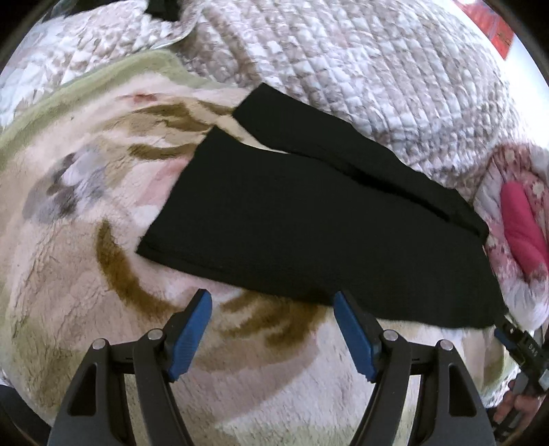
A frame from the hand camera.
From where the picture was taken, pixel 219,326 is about 110 millimetres away.
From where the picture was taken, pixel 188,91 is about 244 millimetres away.
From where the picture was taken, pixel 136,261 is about 113 millimetres away.
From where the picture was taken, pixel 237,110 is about 221 millimetres away.
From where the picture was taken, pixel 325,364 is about 109 millimetres away.
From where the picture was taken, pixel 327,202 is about 191 millimetres away.
